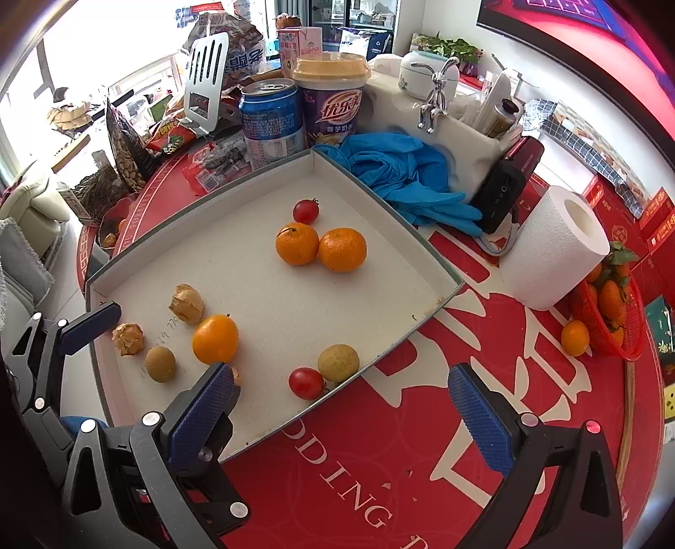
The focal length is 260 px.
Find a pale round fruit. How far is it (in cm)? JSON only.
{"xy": [338, 361], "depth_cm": 16.1}
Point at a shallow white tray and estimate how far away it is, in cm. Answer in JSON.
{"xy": [216, 246], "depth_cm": 22.7}
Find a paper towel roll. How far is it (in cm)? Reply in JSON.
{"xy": [561, 243], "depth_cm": 14.5}
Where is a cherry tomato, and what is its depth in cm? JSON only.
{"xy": [306, 382], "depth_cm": 15.8}
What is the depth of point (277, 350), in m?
0.18
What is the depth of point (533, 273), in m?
0.18
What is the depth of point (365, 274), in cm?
21.8
